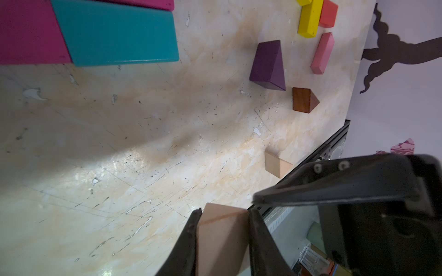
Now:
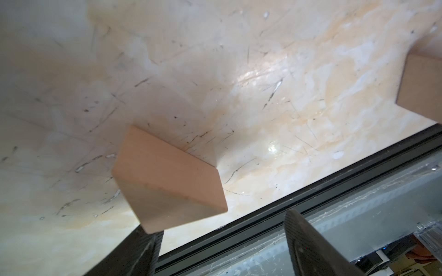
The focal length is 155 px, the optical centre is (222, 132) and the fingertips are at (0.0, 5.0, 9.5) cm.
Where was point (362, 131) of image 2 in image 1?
[256, 183]
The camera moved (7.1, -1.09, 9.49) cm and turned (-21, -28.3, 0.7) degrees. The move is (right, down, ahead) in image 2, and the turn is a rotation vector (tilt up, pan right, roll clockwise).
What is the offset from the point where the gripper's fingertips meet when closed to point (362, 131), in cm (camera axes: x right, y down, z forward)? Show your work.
Match in image 1: (256, 183)
Lens distortion: small, but non-square pixels can throw off triangulation
Depth ~ 12.7 cm
Right of the camera = (x - centre x) * depth / focal length = (362 - 222) * 12.7 / 155 = 11.5 cm
Down from the camera = (y - centre y) * depth / focal length = (131 - 132) * 12.7 / 155 = -0.1 cm
From the fingertips = (right, down, depth) - fingertips = (11.5, -0.1, 12.7) - (0.0, 5.0, 9.5) = (11.5, -5.1, 3.2) cm
Between the fingers? no
